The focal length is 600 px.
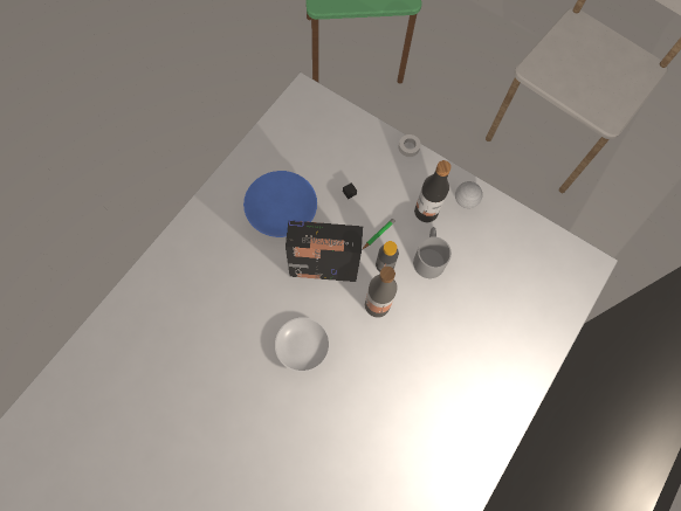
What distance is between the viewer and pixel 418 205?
1446 millimetres

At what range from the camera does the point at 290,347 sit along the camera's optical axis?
4.482 feet

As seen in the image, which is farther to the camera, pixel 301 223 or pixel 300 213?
pixel 300 213

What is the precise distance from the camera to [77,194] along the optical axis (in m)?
2.462

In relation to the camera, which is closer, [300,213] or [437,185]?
[437,185]

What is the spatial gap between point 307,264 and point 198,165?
1355mm

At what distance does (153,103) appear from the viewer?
8.611 feet

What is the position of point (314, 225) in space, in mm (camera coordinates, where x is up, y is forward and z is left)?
(64, 1265, 55)

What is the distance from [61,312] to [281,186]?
1.266 meters

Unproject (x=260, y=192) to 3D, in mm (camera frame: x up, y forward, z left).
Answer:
(156, 1487, 197)

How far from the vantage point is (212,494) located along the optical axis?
1259 mm

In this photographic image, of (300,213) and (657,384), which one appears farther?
(300,213)

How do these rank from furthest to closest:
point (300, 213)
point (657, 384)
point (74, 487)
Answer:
point (300, 213) > point (74, 487) > point (657, 384)

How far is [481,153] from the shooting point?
2.589 m

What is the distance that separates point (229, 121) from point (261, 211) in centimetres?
125.4

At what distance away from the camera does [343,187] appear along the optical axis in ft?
4.878

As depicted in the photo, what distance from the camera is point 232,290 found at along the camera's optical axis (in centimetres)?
141.3

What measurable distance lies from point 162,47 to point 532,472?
2321 mm

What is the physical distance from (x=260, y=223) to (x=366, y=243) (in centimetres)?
26.2

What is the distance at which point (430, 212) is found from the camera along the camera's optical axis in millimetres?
1431

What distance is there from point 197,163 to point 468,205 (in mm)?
1429

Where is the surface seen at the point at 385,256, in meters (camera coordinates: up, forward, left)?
(-0.003, 1.352, -0.101)

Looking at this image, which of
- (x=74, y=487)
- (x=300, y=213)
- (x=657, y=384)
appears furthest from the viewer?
(x=300, y=213)
